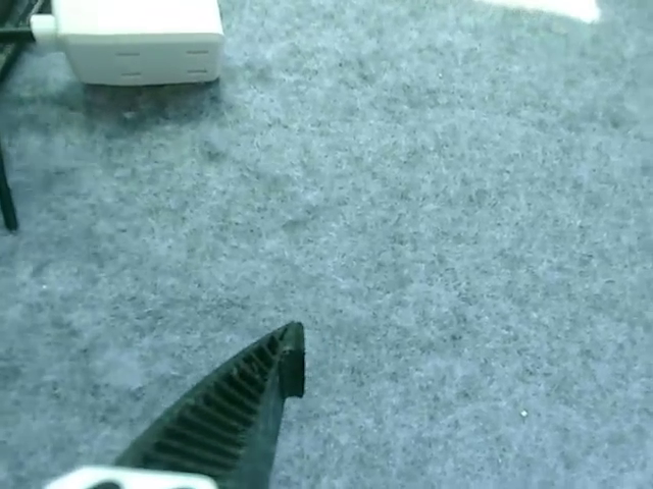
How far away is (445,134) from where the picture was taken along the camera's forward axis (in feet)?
0.60

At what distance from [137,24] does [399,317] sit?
0.424 ft

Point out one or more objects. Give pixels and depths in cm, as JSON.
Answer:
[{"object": "white outlet block", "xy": [138, 41], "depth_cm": 14.9}]

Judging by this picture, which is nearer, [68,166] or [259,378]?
[259,378]

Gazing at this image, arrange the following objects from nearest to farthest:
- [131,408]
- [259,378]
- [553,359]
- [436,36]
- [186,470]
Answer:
[186,470], [259,378], [131,408], [553,359], [436,36]

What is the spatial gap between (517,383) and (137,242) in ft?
0.45

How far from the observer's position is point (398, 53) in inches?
7.45

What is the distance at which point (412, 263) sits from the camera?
165 mm

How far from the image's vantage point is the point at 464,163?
180 millimetres

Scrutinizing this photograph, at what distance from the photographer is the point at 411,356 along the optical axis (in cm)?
15.6

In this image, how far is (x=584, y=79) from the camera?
0.661 feet

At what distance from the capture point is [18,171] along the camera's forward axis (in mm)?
152

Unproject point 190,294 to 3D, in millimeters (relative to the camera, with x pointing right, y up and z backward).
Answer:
(-48, -16, -149)

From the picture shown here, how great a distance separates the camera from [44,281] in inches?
5.66

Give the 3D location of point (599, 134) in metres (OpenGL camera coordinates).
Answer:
(0.110, 0.046, -0.195)

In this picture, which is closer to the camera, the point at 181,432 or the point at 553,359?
the point at 181,432

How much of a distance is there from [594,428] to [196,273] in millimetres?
146

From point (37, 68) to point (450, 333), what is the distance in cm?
17.3
